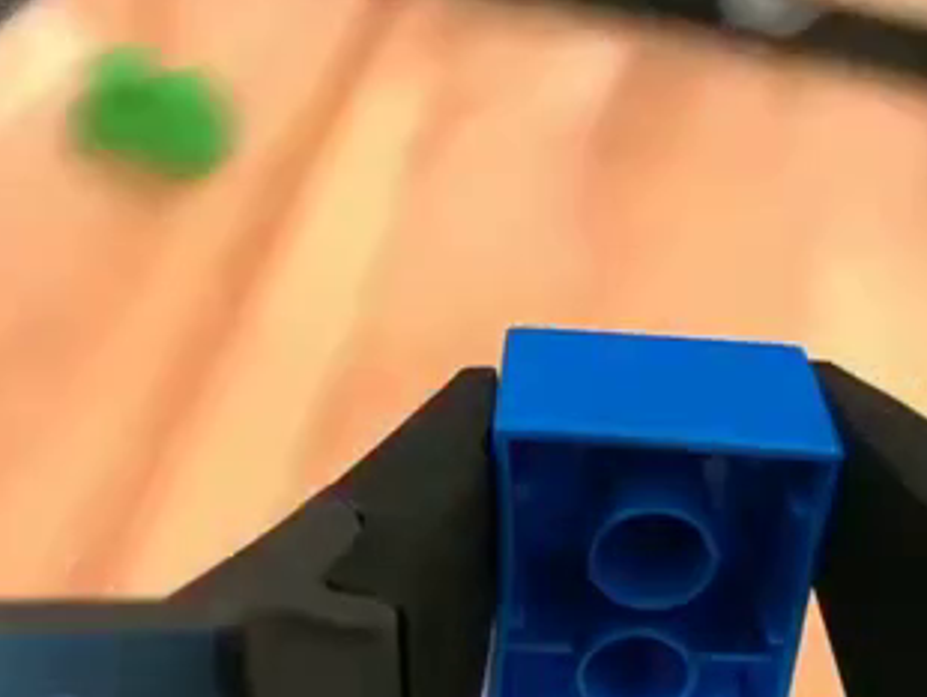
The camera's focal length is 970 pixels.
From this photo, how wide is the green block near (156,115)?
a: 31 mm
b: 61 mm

b

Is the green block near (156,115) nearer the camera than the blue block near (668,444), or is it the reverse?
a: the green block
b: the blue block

b

